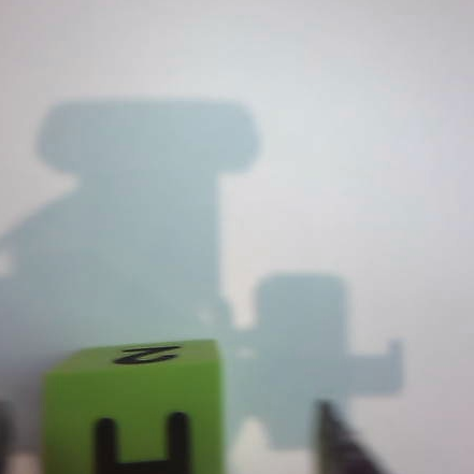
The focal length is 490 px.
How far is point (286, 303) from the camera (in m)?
0.190
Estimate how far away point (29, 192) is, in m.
0.191
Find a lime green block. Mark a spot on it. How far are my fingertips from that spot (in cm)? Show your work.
Where the fingertips would meet: pixel (161, 410), depth ≈ 9.6 cm
Lime green block: pixel (134, 385), depth ≈ 13.7 cm
Ahead = object depth − fingertip depth = 13.7 − 9.6 = 4.1 cm
Right of the fingertips ≈ -1.1 cm
Down from the fingertips ≈ 0.9 cm
Distance = √(ahead² + right² + down²) = √(4.1² + (-1.1)² + 0.9²) = 4.3 cm
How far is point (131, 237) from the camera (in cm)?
19.1
